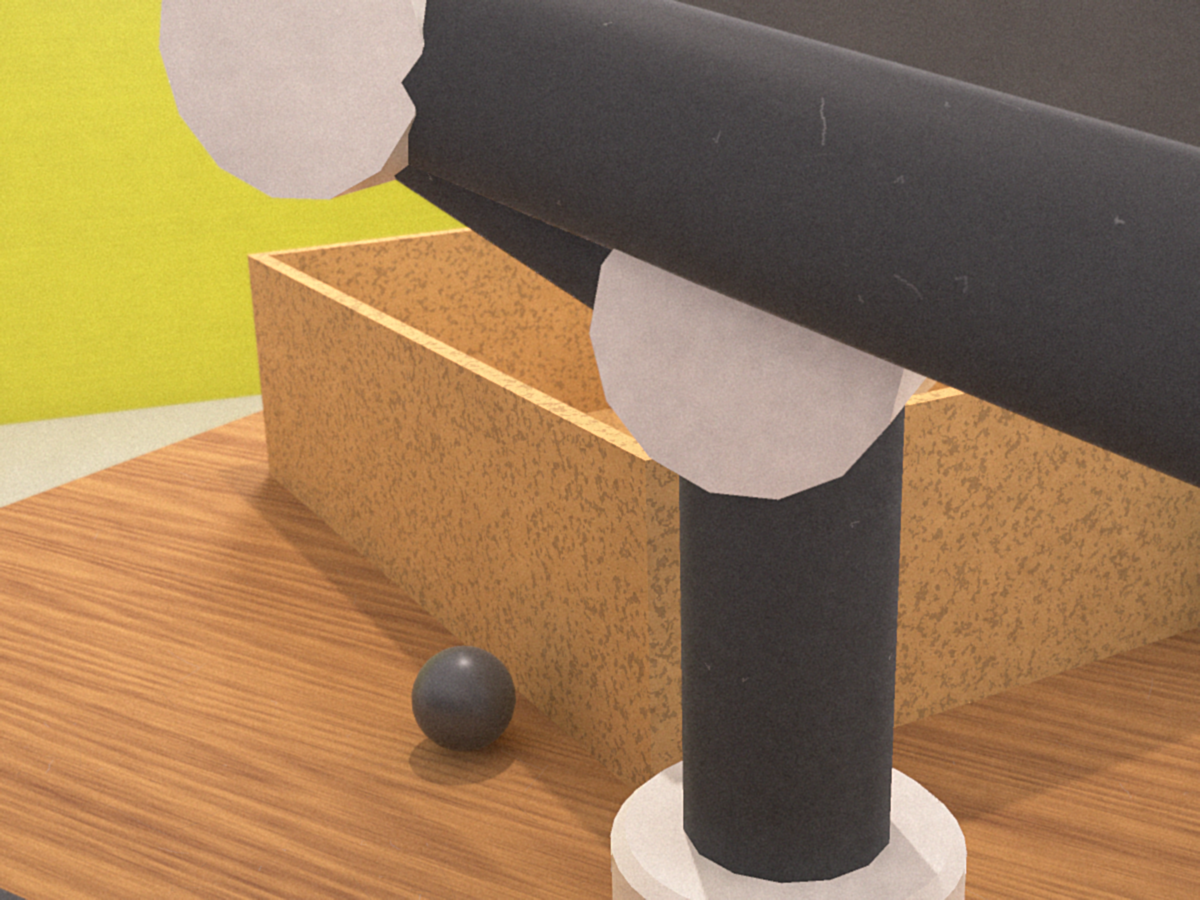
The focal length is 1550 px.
> Need depth of the ball at x=463, y=698 from the camera.
(A) 52.5 cm
(B) 24.0 cm
(A)
> I'm about to grab the ball at x=463, y=698. How wide is it?
(A) 3.6 cm
(B) 2.2 cm
(A)
